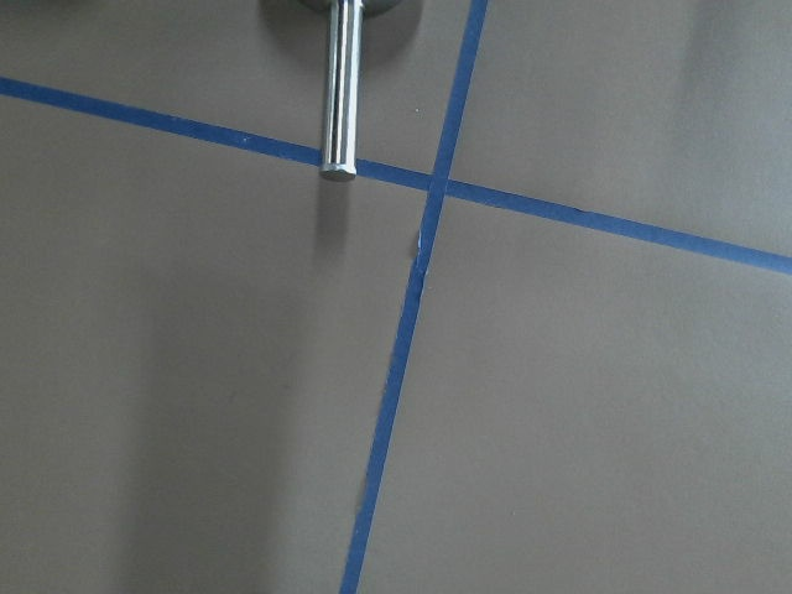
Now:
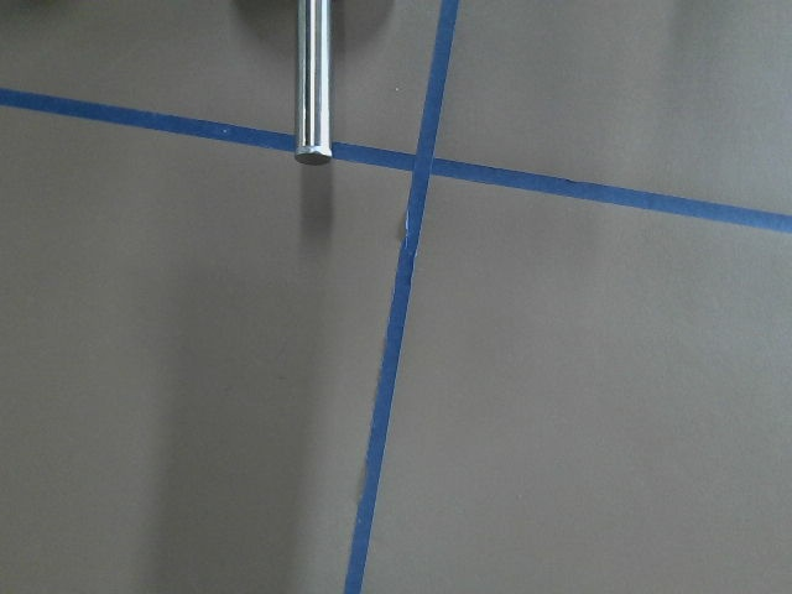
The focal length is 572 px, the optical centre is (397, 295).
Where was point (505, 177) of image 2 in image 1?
[517, 203]
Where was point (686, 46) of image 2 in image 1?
[695, 88]
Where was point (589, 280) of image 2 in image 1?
[592, 307]
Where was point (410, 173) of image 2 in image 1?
[425, 193]
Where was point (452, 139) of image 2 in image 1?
[468, 162]
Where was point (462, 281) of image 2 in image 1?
[470, 301]
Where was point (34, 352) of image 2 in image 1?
[37, 349]
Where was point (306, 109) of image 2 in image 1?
[333, 127]
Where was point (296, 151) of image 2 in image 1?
[321, 167]
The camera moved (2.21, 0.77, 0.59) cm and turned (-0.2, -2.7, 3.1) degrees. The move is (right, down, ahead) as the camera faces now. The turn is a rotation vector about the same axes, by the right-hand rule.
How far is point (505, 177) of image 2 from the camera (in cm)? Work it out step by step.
In image 1: (517, 203)
Lens distortion: small
With the camera's turn undone = (517, 203) rotated by (0.2, 2.7, -3.1) degrees = (540, 193)
Disparity in x = 540 - 505 = 35 px
Pixels from centre = 540 - 397 = 143 px
Depth = (focal length * move right - pixels from centre * move ahead) / disparity = (572 * 2.21 - 143 * 0.59) / 35 = (1264.12 - 84.37) / 35 = 1179.75 / 35 = 33.7 cm
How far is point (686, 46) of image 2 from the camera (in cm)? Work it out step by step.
In image 1: (695, 88)
Lens distortion: small
With the camera's turn undone = (695, 88) rotated by (0.2, 2.7, -3.1) degrees = (718, 63)
Disparity in x = 718 - 686 = 32 px
Pixels from centre = 718 - 397 = 321 px
Depth = (focal length * move right - pixels from centre * move ahead) / disparity = (572 * 2.21 - 321 * 0.59) / 32 = (1264.12 - 189.39) / 32 = 1074.73 / 32 = 33.6 cm
